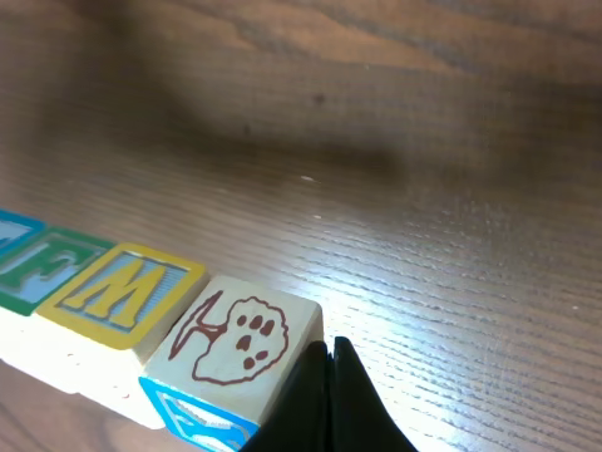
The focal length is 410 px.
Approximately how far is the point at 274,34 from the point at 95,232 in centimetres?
14.4

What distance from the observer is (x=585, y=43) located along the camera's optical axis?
0.137 metres

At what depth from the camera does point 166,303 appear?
0.104 m

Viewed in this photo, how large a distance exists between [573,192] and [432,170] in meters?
0.051

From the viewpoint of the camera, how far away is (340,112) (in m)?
0.172

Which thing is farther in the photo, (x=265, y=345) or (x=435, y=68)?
(x=435, y=68)

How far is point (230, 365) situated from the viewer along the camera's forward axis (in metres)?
0.090

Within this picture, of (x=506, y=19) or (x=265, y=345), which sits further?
(x=506, y=19)

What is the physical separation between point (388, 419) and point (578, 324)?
124 mm

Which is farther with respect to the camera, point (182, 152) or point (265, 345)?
point (182, 152)

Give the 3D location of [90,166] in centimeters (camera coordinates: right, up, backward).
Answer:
(-11.5, 3.3, -22.7)

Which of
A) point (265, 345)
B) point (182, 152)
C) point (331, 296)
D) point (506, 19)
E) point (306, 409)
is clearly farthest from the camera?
point (182, 152)

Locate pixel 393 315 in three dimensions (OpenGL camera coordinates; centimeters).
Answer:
(3.9, -3.8, -17.1)

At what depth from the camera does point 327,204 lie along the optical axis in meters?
0.178

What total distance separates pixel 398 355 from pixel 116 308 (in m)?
0.116

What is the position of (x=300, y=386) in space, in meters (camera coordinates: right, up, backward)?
(0.000, -0.028, -0.070)

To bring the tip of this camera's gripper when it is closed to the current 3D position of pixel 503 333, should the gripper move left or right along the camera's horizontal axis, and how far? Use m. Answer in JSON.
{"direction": "right", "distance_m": 0.076}

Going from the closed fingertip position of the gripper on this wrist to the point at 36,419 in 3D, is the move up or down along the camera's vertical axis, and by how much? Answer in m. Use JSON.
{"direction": "down", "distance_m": 0.088}

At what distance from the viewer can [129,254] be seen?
0.122 meters

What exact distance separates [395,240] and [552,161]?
65 millimetres

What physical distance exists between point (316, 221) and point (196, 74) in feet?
0.303

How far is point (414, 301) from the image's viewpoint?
0.167m

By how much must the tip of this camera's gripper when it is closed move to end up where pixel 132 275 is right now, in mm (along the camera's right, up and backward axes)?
(-50, 21, -19)

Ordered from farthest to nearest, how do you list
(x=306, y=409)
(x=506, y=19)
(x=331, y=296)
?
(x=331, y=296)
(x=506, y=19)
(x=306, y=409)

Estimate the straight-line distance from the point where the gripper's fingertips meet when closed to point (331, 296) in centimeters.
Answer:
8.7

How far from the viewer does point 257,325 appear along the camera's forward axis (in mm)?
97

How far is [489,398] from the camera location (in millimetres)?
159
